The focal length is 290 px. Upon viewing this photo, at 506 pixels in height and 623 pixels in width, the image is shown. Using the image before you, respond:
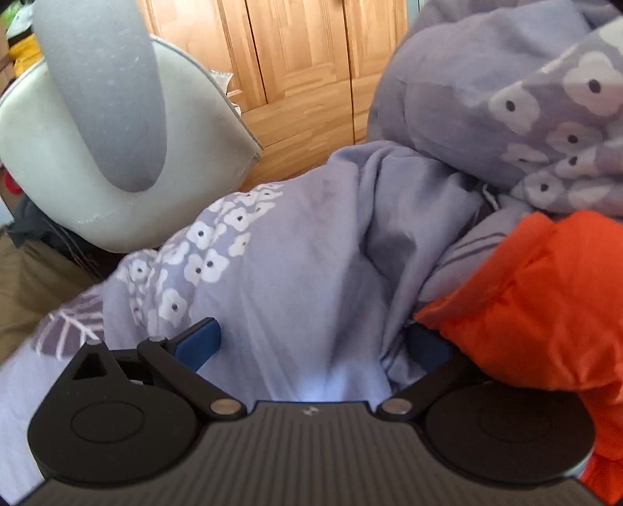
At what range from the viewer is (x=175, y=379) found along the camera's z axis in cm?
7.2

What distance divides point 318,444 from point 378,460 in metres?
0.01

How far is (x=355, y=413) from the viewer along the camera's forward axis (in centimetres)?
6.1

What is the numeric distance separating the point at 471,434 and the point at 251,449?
0.153 ft

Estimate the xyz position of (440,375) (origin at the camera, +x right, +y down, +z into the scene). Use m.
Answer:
(0.037, 0.033, 0.074)

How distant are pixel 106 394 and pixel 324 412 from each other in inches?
2.23

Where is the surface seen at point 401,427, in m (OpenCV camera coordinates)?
(0.020, 0.037, 0.055)

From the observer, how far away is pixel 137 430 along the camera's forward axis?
0.155 ft

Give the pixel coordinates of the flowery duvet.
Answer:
(295, 265)

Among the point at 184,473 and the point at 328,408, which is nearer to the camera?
the point at 184,473

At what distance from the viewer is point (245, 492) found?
38mm

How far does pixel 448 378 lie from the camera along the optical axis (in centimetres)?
7.3

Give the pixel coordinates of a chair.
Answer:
(116,155)

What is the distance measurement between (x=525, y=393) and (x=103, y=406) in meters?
0.11

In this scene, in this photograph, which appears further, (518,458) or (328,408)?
(328,408)

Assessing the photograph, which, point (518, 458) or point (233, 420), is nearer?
point (518, 458)

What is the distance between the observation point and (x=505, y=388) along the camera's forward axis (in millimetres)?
62

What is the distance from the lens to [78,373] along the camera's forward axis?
0.220 ft

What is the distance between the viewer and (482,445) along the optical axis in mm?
44
